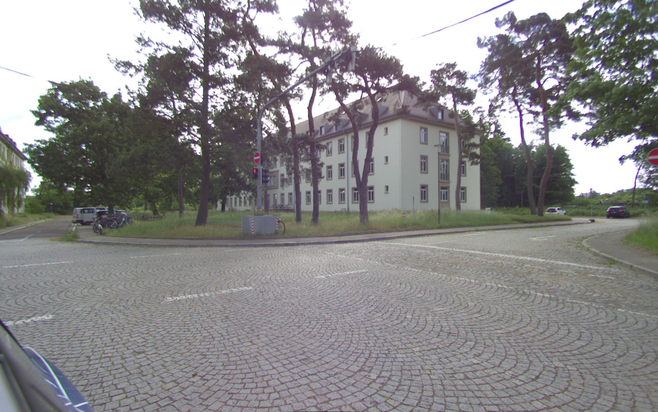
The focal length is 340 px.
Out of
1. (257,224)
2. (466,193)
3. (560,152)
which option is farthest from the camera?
(560,152)

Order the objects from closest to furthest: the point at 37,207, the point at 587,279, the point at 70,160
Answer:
1. the point at 587,279
2. the point at 70,160
3. the point at 37,207

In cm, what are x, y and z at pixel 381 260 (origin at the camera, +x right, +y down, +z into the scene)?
(175, 162, 1035)

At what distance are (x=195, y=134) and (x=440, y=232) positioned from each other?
1654cm

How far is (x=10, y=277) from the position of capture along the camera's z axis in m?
7.89

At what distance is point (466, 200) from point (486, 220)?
21551 millimetres

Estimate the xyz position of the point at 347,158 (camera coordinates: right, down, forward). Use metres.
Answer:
(3.26, -6.24, 47.63)

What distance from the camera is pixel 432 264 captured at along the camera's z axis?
952cm

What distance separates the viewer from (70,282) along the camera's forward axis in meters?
7.31

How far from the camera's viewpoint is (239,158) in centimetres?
2644

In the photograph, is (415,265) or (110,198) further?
(110,198)

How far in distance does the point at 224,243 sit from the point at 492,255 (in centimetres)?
1120

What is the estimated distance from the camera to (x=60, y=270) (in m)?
8.97

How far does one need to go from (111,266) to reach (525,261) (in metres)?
11.8

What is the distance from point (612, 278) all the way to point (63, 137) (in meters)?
34.7

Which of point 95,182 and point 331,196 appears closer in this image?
point 95,182

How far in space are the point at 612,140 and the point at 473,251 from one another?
8.45 meters

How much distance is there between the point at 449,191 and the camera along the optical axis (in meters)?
45.1

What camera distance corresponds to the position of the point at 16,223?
134 feet

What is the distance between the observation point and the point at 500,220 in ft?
92.0

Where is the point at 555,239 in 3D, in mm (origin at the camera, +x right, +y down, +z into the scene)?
(11428, 1678, 16909)

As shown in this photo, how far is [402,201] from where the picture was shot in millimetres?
39759

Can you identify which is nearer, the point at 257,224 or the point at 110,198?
the point at 257,224
